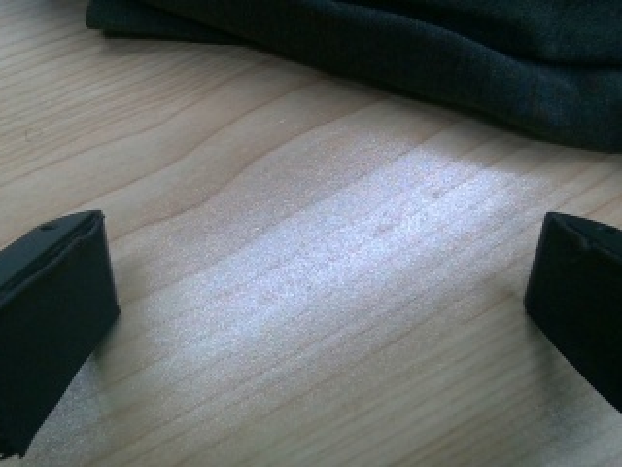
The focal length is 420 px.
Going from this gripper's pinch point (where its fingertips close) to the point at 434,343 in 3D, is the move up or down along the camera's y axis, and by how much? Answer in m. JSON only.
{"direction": "down", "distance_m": 0.023}

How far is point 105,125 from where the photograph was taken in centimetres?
11.4

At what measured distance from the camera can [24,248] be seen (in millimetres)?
65

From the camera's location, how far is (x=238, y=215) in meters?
0.106

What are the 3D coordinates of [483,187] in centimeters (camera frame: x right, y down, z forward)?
(4.6, -1.2, 11.4)

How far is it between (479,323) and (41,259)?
91mm

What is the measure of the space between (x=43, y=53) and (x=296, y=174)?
8.5 cm

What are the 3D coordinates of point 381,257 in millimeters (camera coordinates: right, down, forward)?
(17, 6, 105)

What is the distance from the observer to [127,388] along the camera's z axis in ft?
0.295

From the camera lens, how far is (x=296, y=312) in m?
0.099

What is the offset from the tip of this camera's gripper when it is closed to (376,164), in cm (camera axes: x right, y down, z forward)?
(1.2, -2.1, 0.2)

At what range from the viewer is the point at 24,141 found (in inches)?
4.34

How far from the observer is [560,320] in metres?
0.081

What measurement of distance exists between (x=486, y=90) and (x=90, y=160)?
0.105 metres

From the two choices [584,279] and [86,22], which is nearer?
[584,279]

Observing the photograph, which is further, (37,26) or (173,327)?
(37,26)

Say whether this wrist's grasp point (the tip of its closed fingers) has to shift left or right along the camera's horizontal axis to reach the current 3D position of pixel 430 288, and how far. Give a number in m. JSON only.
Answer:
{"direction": "right", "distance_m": 0.023}

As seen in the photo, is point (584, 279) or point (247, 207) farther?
point (247, 207)

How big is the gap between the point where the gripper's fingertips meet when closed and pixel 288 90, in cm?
4.6

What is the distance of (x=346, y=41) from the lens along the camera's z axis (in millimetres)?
111

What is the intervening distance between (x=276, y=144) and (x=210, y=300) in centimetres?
4.5

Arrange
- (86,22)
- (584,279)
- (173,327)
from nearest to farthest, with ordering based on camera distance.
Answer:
(584,279) → (173,327) → (86,22)

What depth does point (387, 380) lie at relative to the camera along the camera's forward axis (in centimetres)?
9.4

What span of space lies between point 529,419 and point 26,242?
0.347 ft

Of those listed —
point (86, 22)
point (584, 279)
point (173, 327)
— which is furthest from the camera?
point (86, 22)

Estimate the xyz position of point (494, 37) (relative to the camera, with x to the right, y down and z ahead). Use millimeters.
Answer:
(46, -49, 107)

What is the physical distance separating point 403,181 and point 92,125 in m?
0.086
